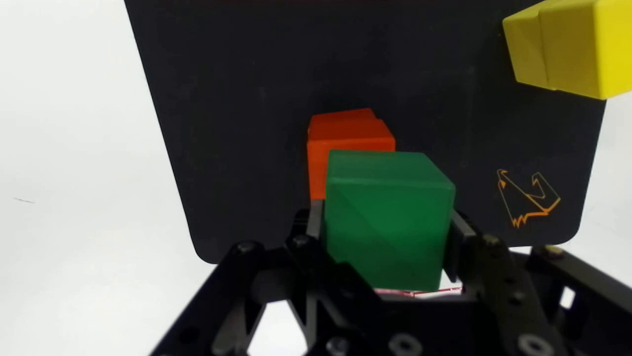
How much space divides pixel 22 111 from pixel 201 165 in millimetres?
166

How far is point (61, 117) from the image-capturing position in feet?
1.07

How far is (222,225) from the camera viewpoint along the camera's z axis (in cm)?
36.2

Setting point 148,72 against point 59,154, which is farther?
point 59,154

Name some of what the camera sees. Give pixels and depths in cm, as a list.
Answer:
- solid green cube [390, 234]: 14.9 cm

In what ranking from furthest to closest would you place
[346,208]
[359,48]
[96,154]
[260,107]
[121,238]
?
[121,238]
[96,154]
[260,107]
[359,48]
[346,208]

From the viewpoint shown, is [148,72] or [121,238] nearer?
[148,72]

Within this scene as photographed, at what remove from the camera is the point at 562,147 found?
31.1cm

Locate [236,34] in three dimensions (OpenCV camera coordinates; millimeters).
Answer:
(-64, -115, 287)

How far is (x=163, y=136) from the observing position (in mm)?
326

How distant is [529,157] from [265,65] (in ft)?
0.79

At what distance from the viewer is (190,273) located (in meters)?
0.39

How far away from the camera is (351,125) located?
0.24 m

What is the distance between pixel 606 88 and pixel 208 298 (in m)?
0.21

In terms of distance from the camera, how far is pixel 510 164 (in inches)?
12.56

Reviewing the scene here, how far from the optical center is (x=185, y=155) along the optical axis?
0.33 meters

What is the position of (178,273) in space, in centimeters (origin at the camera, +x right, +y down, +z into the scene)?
(-15.0, 10.3, 39.2)

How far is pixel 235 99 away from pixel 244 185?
8.1 cm
